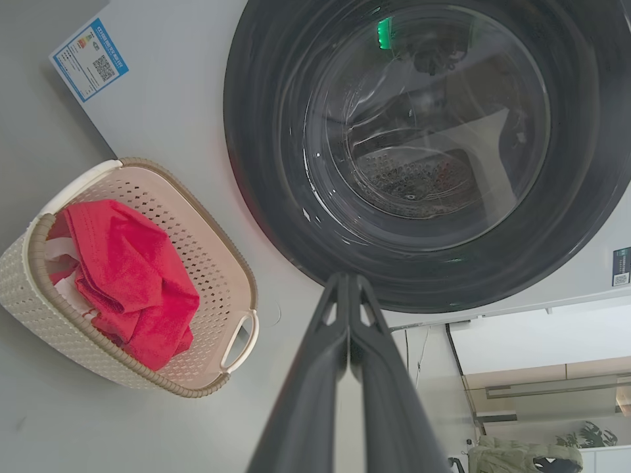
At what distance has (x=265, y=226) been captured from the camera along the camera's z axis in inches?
15.90

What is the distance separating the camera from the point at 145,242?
35.4cm

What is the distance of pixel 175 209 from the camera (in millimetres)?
394

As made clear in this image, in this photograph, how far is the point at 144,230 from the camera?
35.4cm

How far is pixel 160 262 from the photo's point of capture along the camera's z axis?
1.175 feet

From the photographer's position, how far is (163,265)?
14.23 inches
